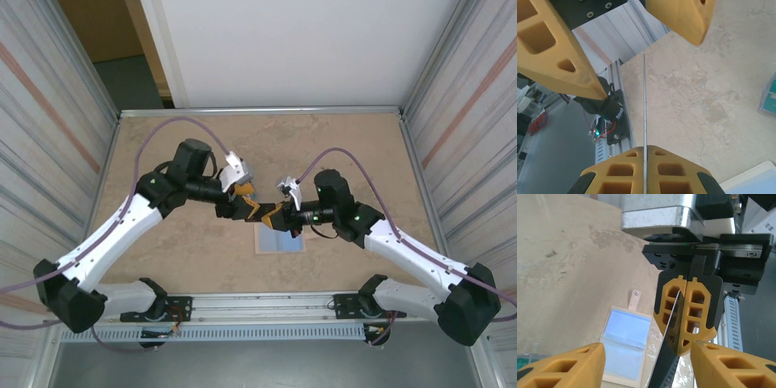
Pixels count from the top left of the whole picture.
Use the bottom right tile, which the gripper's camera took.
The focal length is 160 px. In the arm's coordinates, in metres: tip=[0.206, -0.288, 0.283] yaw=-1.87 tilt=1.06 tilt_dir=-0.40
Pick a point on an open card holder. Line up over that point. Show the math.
Open card holder: at (626, 336)
Going straight down, the gripper lands at: (620, 380)
Error right in the image ≈ 0.005 m
Error up in the image ≈ 0.089 m
Image right, in the arm's axes = (cos(yaw), sin(yaw)) = (cos(-1.87), sin(-1.87)) = (-0.295, -0.956)
Image up, in the arm's axes = (-sin(yaw), cos(yaw)) = (0.956, -0.295)
Move = error right * image right + error up * image up = 0.005 * (-0.295, -0.956) + 0.089 * (0.956, -0.295) = (0.084, -0.031) m
Goal = tip + move = (0.206, -0.288) + (0.084, -0.031) = (0.290, -0.319) m
Length of the move = sqrt(0.084^2 + (-0.031)^2) = 0.090 m
Lined up to begin with (within 0.02 m)? 0.090 >= 0.02, so no
